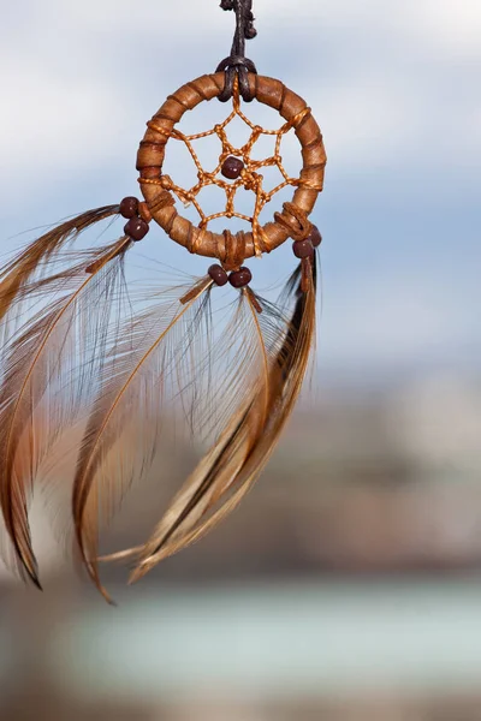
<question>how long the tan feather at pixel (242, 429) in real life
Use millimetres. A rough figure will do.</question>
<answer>About 99 mm.</answer>
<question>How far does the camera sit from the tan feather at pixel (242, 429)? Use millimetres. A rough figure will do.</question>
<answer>About 411 mm.</answer>
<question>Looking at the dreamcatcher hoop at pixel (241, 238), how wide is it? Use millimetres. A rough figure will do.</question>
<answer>About 48 mm.</answer>
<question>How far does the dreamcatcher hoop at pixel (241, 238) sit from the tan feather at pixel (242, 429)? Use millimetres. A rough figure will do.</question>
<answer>About 52 mm.</answer>
